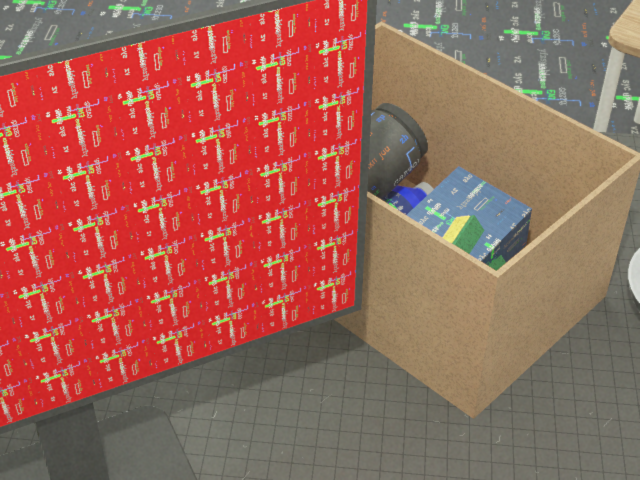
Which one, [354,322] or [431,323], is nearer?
[431,323]

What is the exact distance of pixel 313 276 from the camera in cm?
104.4

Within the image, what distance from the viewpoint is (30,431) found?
1181 millimetres

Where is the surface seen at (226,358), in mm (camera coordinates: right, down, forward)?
(-107, 136, 1258)

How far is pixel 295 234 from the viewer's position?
0.995 meters

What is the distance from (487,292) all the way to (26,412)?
0.449 metres

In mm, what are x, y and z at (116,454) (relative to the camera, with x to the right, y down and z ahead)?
(-214, 225, 1148)

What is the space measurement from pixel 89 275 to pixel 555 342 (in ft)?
1.963

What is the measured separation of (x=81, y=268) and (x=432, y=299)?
1.291 ft

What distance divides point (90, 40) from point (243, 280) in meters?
0.302

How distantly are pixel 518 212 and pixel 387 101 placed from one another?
0.275 m

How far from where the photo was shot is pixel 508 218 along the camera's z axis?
124.4 cm

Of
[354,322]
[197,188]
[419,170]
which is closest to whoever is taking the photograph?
[197,188]

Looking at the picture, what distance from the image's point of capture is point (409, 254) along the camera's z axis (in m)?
1.129

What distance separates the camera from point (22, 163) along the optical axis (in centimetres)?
81.5

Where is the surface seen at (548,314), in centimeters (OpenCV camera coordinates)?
(25.3, 8.2, 121.0)

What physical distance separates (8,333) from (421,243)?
41.6 cm

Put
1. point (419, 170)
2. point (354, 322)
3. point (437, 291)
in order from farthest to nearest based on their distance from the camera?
point (419, 170), point (354, 322), point (437, 291)

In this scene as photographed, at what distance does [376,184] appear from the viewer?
128.7 cm

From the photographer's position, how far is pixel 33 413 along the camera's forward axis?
0.995 meters

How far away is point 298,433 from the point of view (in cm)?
118.2

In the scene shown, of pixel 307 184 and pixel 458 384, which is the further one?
pixel 458 384

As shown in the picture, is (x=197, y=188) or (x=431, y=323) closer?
(x=197, y=188)
